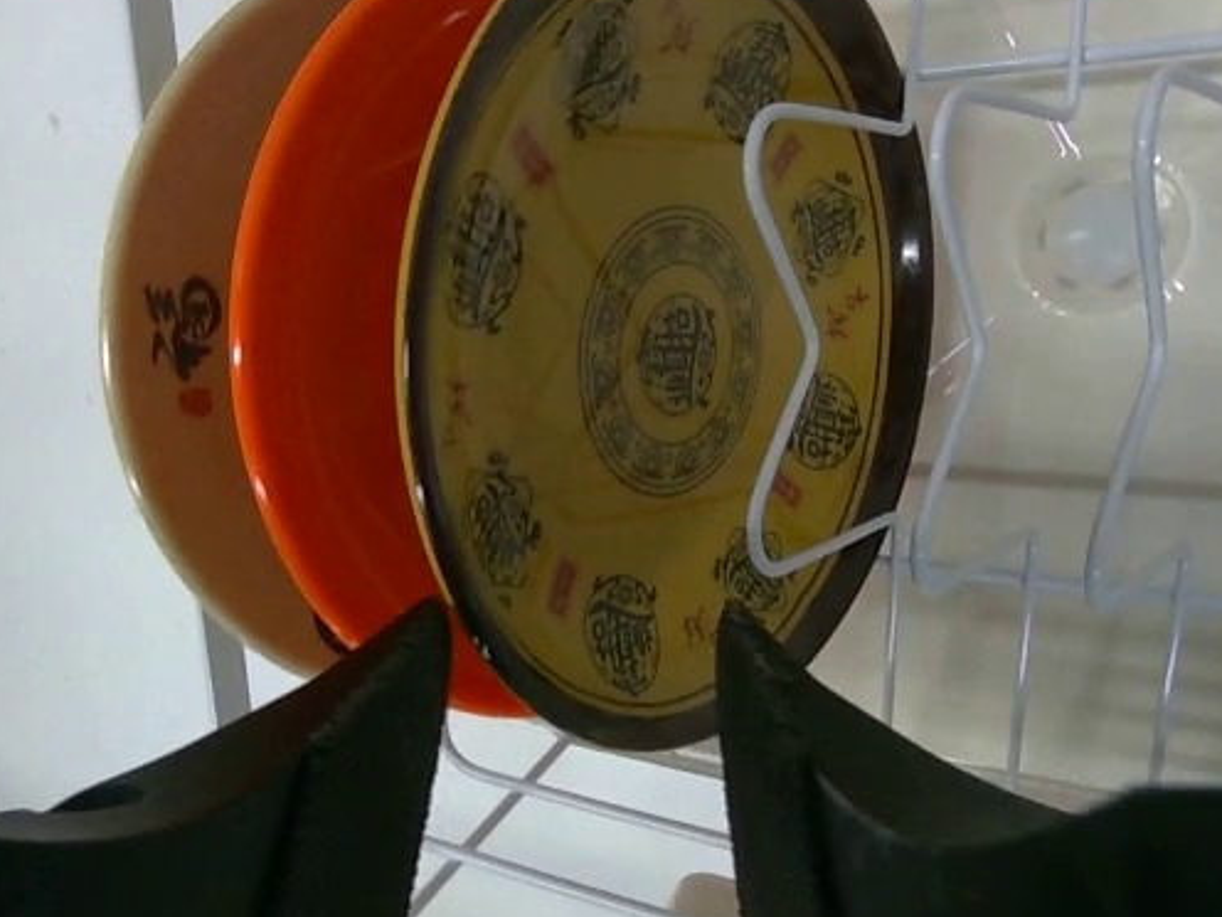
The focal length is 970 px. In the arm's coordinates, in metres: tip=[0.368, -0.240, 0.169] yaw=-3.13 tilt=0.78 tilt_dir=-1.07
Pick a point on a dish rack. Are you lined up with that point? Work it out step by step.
Dish rack: at (1215, 65)
Going straight down, the gripper lands at: (646, 569)
Error right in the image: about 0.088 m
Error up in the image: about 0.098 m
Image right, in the arm's axes = (cos(yaw), sin(yaw)) = (cos(-3.13), sin(-3.13)) = (-1.000, -0.012)
Image up, in the arm's axes = (-sin(yaw), cos(yaw)) = (0.012, -1.000)
Move = error right * image right + error up * image up = 0.088 * (-1.000, -0.012) + 0.098 * (0.012, -1.000) = (-0.087, -0.099) m
Target = tip + move = (0.368, -0.240) + (-0.087, -0.099) = (0.281, -0.339) m
Distance to move = sqrt((-0.087)^2 + (-0.099)^2) = 0.132 m
Lined up (within 0.02 m)? 0.132 >= 0.02, so no
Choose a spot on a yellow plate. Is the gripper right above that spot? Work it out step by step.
Yellow plate: at (602, 341)
Going straight down, the gripper lands at: (646, 569)
Error right in the image: about -0.007 m
Error up in the image: about 0.040 m
Image right, in the arm's axes = (cos(yaw), sin(yaw)) = (cos(-3.13), sin(-3.13)) = (-1.000, -0.012)
Image up, in the arm's axes = (-sin(yaw), cos(yaw)) = (0.012, -1.000)
Move = error right * image right + error up * image up = -0.007 * (-1.000, -0.012) + 0.040 * (0.012, -1.000) = (0.007, -0.040) m
Target = tip + move = (0.368, -0.240) + (0.007, -0.040) = (0.375, -0.280) m
Distance to move = sqrt(0.007^2 + (-0.040)^2) = 0.041 m
Lined up (within 0.02 m)? 0.041 >= 0.02, so no
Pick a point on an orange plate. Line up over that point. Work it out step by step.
Orange plate: at (316, 255)
Going straight down, the gripper lands at: (646, 569)
Error right in the image: about -0.040 m
Error up in the image: about 0.053 m
Image right, in the arm's axes = (cos(yaw), sin(yaw)) = (cos(-3.13), sin(-3.13)) = (-1.000, -0.012)
Image up, in the arm's axes = (-sin(yaw), cos(yaw)) = (0.012, -1.000)
Move = error right * image right + error up * image up = -0.040 * (-1.000, -0.012) + 0.053 * (0.012, -1.000) = (0.041, -0.053) m
Target = tip + move = (0.368, -0.240) + (0.041, -0.053) = (0.409, -0.293) m
Distance to move = sqrt(0.041^2 + (-0.053)^2) = 0.067 m
Already lined up (within 0.02 m)? 0.067 >= 0.02, so no
